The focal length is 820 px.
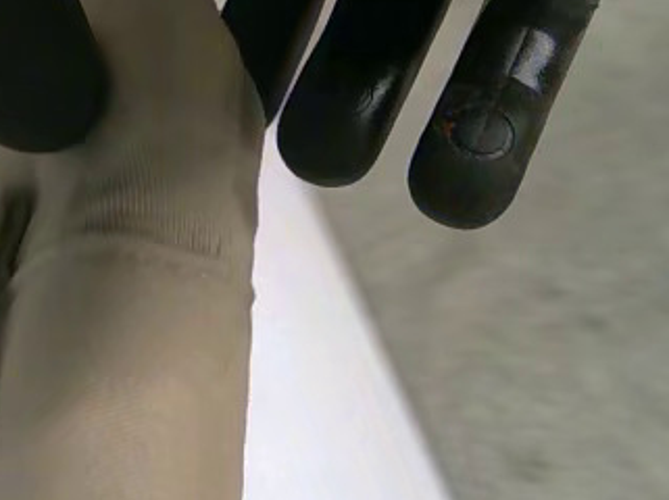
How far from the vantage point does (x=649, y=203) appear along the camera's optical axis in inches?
26.39

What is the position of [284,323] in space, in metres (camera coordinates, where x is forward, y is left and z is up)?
(0.586, 0.036, -0.052)

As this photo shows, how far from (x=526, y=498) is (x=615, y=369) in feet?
0.404

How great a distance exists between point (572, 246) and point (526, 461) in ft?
0.570

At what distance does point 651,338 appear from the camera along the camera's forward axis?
660mm

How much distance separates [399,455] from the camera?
25.95 inches

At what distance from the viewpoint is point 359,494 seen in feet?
1.816

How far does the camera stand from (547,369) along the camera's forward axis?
68.7cm

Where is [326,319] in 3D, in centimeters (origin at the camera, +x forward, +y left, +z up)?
(66.8, 0.8, -5.5)

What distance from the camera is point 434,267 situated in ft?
2.401

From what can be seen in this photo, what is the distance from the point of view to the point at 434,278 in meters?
0.731

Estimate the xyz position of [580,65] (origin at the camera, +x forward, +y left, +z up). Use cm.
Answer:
(70.2, -19.9, 15.2)

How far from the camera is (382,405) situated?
2.228 ft

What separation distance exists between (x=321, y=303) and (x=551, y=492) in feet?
0.748

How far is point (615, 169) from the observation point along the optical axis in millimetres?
682
